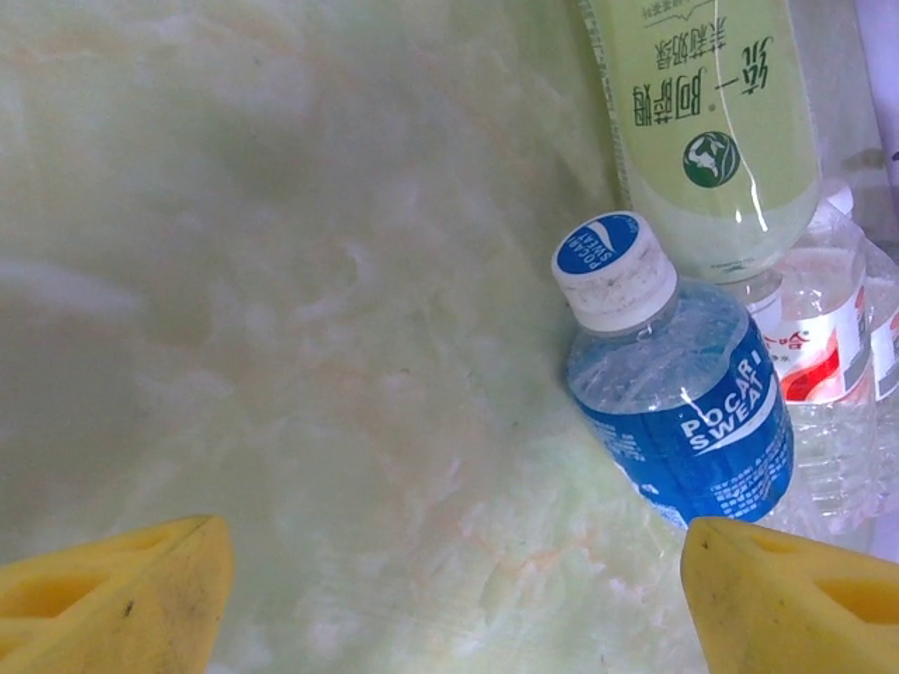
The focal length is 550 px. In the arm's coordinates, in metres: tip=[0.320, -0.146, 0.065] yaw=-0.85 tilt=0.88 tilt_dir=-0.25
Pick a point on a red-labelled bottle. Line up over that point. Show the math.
Red-labelled bottle: pixel (828, 337)
Where the gripper would land: (308, 451)
Gap right in the picture ≈ 0.211 m
Gap up in the picture ≈ 0.022 m
Picture right, in the arm's axes = (cos(yaw), sin(yaw)) = (cos(-0.85), sin(-0.85)) = (0.660, -0.751)
Picture up, in the arm's axes = (-sin(yaw), cos(yaw)) = (0.751, 0.660)
Move = gap right × picture right + gap up × picture up = 0.211 × (0.660, -0.751) + 0.022 × (0.751, 0.660) = (0.156, -0.144) m
Target = tip + move = (0.320, -0.146) + (0.156, -0.144) = (0.476, -0.290) m
Length of the move = √(0.156² + (-0.144)²) = 0.212 m
Already lined up (within 0.02 m)? 0.212 ≥ 0.02, so no
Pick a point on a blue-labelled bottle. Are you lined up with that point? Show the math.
Blue-labelled bottle: pixel (674, 407)
Where the gripper would land: (308, 451)
Gap right in the picture ≈ 0.090 m
Gap up in the picture ≈ 0.006 m
Picture right, in the arm's axes = (cos(yaw), sin(yaw)) = (cos(-0.85), sin(-0.85)) = (0.660, -0.751)
Picture up, in the arm's axes = (-sin(yaw), cos(yaw)) = (0.751, 0.660)
Move = gap right × picture right + gap up × picture up = 0.090 × (0.660, -0.751) + 0.006 × (0.751, 0.660) = (0.064, -0.064) m
Target = tip + move = (0.320, -0.146) + (0.064, -0.064) = (0.384, -0.210) m
Length of the move = √(0.064² + (-0.064)²) = 0.091 m
Lined up (within 0.02 m)? 0.091 ≥ 0.02, so no
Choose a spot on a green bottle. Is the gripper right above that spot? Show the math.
Green bottle: pixel (710, 127)
Where the gripper would land: (308, 451)
Gap right in the picture ≈ 0.104 m
Gap up in the picture ≈ 0.088 m
Picture right, in the arm's axes = (cos(yaw), sin(yaw)) = (cos(-0.85), sin(-0.85)) = (0.660, -0.751)
Picture up, in the arm's axes = (-sin(yaw), cos(yaw)) = (0.751, 0.660)
Move = gap right × picture right + gap up × picture up = 0.104 × (0.660, -0.751) + 0.088 × (0.751, 0.660) = (0.135, -0.020) m
Target = tip + move = (0.320, -0.146) + (0.135, -0.020) = (0.455, -0.166) m
Length of the move = √(0.135² + (-0.020)²) = 0.136 m
Lined up (within 0.02 m)? 0.136 ≥ 0.02, so no
